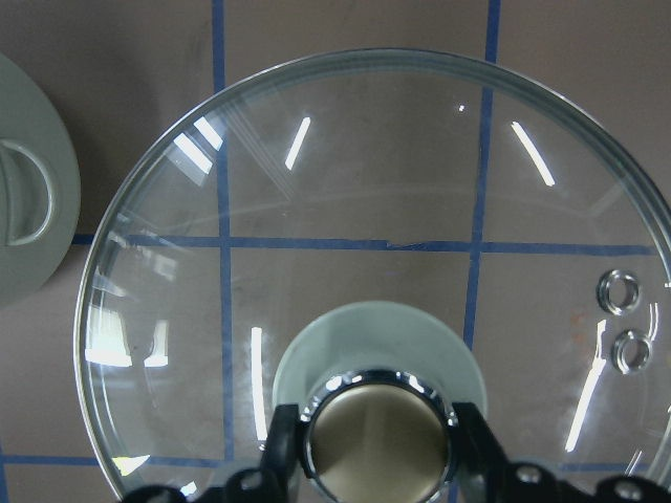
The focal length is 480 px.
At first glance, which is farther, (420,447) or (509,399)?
(509,399)

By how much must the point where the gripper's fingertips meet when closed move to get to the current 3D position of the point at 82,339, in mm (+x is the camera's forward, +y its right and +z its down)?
(34, -115, -24)

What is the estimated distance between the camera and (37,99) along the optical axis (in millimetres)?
382

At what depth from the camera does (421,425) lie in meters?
0.137

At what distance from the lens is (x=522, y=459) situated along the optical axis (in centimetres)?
41.9

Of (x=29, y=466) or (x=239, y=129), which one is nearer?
(x=239, y=129)

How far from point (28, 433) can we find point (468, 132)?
52.4cm

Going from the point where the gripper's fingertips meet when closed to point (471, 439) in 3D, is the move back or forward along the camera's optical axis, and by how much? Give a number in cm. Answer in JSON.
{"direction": "back", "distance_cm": 2.6}

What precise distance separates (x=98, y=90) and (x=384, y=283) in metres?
0.309

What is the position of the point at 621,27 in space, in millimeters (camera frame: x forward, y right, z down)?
(418, 242, -192)

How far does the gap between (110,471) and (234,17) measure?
0.362m

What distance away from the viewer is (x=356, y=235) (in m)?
0.443

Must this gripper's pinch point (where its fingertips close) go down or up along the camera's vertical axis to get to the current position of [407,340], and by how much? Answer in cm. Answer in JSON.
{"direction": "up", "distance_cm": 3.0}

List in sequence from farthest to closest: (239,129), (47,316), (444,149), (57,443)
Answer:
(57,443) > (47,316) > (444,149) > (239,129)

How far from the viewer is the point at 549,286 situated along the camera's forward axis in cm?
44.9

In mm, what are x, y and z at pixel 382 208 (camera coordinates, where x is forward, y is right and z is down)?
(427, 36, -36)

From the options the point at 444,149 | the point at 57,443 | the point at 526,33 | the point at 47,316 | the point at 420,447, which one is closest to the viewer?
the point at 420,447

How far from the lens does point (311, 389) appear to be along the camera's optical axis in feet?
0.510

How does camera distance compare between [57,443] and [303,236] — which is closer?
[303,236]

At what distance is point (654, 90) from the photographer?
0.430 metres

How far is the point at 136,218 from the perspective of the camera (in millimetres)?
198

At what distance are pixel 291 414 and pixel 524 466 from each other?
0.067 meters

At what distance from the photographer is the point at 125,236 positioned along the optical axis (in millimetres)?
198

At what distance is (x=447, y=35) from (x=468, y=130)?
10.1 centimetres

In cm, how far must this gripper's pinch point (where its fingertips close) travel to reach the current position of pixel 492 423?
30.9

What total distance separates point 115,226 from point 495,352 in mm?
383

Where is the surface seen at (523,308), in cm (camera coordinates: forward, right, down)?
(46.4, 17.4, 5.8)
